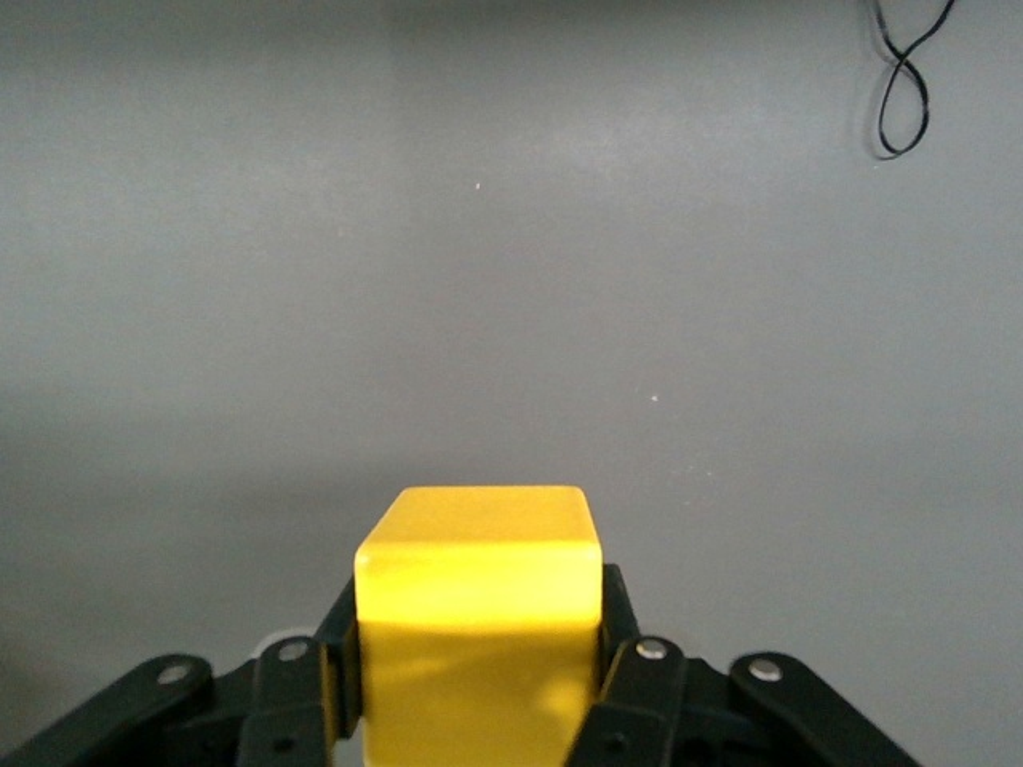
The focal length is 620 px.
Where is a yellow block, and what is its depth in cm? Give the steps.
Position in the image: (477, 579)
Edges: (360, 627), (598, 627)
Size in pixels = 598 - 360 = 238 px
True size ≈ 4.7 cm
Depth = focal length · true size / size in pixels = 620 · 4.7 / 238 = 12.2 cm
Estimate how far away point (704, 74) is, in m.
0.492
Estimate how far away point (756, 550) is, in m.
0.570
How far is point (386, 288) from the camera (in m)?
0.528
